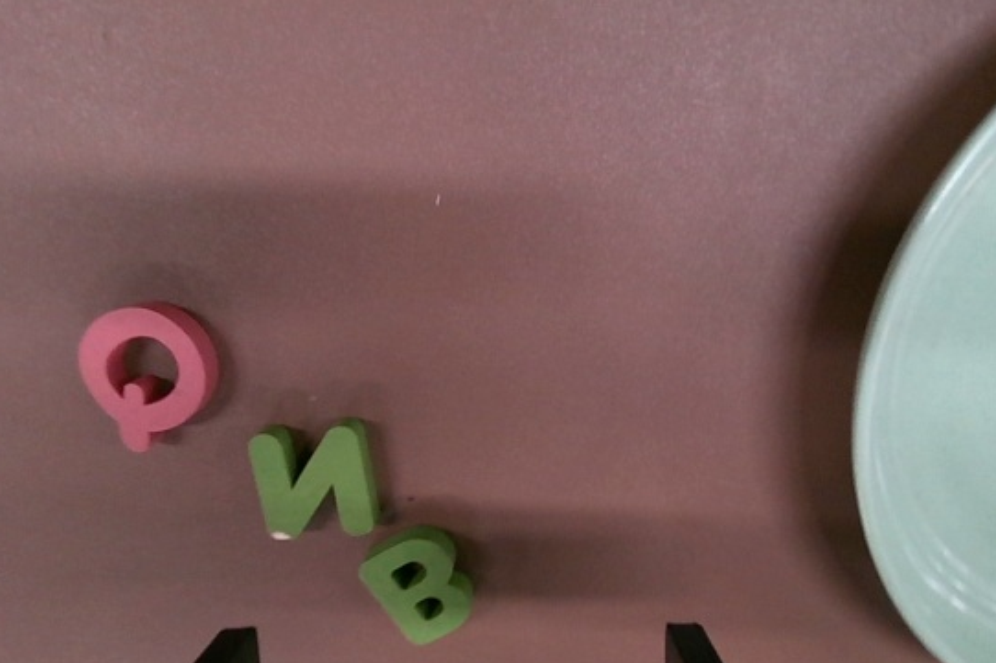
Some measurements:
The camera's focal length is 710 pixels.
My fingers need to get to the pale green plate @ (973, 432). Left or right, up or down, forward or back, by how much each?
13.1 centimeters to the right / 4.4 centimeters up / 2.3 centimeters forward

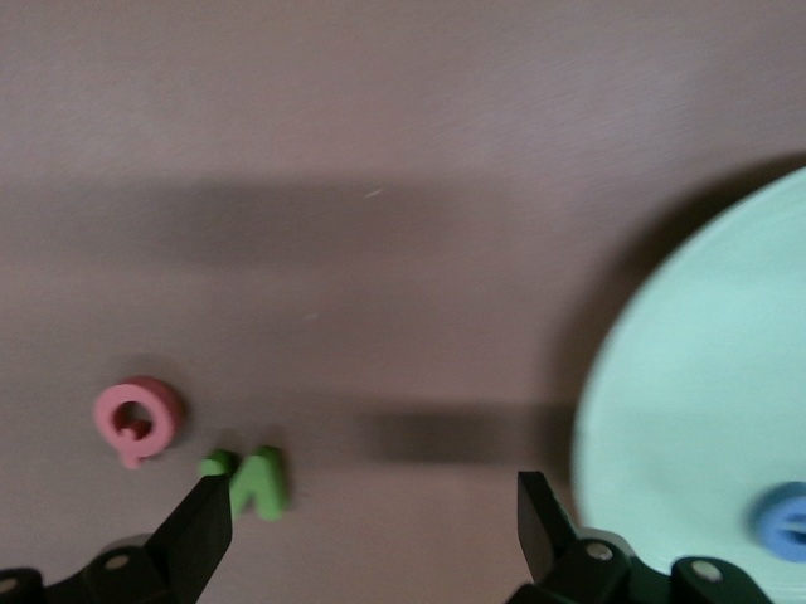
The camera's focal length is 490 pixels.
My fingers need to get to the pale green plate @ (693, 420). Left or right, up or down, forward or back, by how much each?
11.9 centimeters to the right / 1.3 centimeters up / 1.9 centimeters forward

